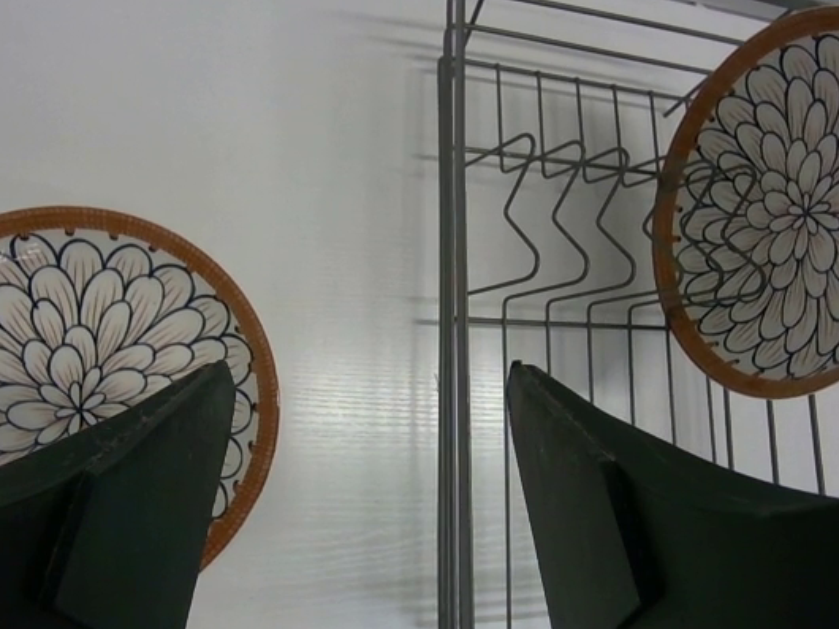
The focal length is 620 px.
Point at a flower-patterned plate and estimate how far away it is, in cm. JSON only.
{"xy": [774, 216], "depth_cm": 34.0}
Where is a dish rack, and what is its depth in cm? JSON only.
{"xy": [567, 89], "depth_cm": 44.9}
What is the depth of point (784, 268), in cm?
34.0
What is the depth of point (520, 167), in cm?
42.3
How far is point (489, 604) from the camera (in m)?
0.372
